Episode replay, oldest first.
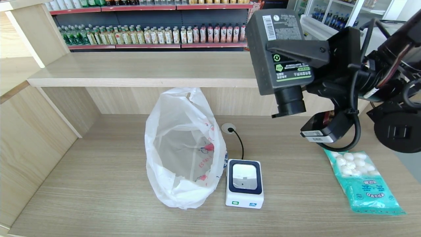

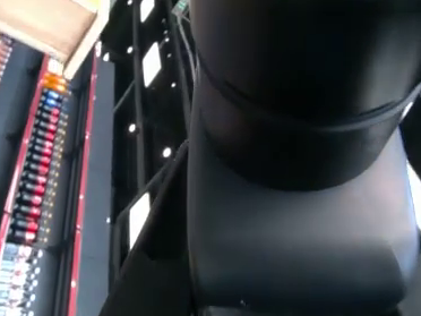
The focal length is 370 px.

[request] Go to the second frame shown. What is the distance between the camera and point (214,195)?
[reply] 6.8 centimeters
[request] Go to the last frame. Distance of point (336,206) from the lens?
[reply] 6.6 centimeters
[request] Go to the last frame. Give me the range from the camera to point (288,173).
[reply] 6.3 centimeters
